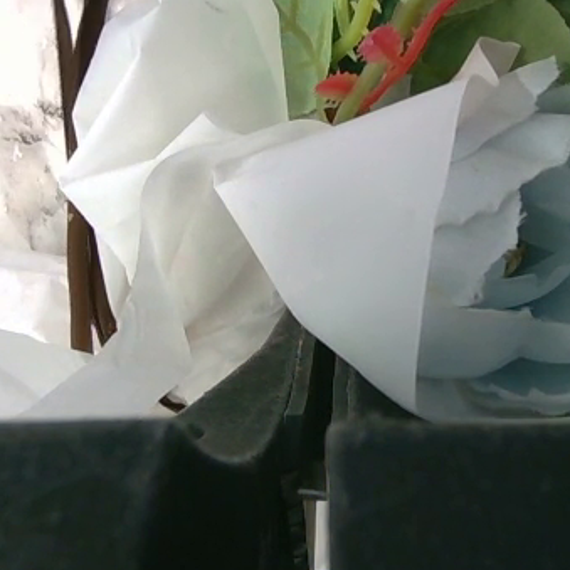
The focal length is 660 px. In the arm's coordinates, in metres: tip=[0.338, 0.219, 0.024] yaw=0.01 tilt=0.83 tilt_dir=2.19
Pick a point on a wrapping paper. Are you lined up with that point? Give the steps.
Wrapping paper: pixel (345, 234)
Going straight down, the gripper lands at: (339, 306)
Error right in the image ~ 0.034 m
Error up in the image ~ 0.032 m
Image right, in the arm's axes = (cos(yaw), sin(yaw)) = (cos(0.01), sin(0.01)) = (1.000, 0.010)
Image up, in the arm's axes = (-sin(yaw), cos(yaw)) = (-0.010, 1.000)
Move = error right * image right + error up * image up = 0.034 * (1.000, 0.010) + 0.032 * (-0.010, 1.000) = (0.034, 0.032) m
Target = tip + move = (0.338, 0.219) + (0.034, 0.032) = (0.372, 0.251) m
Distance to move = sqrt(0.034**2 + 0.032**2) = 0.047 m
Lined up (within 0.02 m)? 0.047 >= 0.02, so no
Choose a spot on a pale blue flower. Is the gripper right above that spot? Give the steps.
Pale blue flower: pixel (562, 249)
Going straight down, the gripper lands at: (339, 306)
Error right in the image ~ 0.057 m
Error up in the image ~ 0.028 m
Image right, in the arm's axes = (cos(yaw), sin(yaw)) = (cos(0.01), sin(0.01)) = (1.000, 0.010)
Image up, in the arm's axes = (-sin(yaw), cos(yaw)) = (-0.010, 1.000)
Move = error right * image right + error up * image up = 0.057 * (1.000, 0.010) + 0.028 * (-0.010, 1.000) = (0.057, 0.029) m
Target = tip + move = (0.338, 0.219) + (0.057, 0.029) = (0.395, 0.248) m
Distance to move = sqrt(0.057**2 + 0.029**2) = 0.064 m
Lined up (within 0.02 m)? 0.064 >= 0.02, so no
